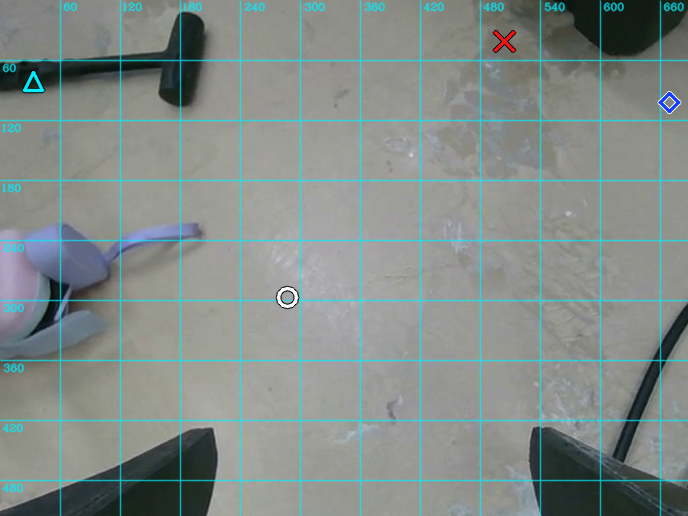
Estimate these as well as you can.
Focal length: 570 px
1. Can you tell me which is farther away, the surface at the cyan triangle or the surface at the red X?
the surface at the cyan triangle
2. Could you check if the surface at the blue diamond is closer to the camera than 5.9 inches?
no
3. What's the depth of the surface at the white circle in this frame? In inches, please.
14.6 inches
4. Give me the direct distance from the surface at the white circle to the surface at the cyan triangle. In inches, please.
11.4 inches
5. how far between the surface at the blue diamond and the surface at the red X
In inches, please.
4.7 inches
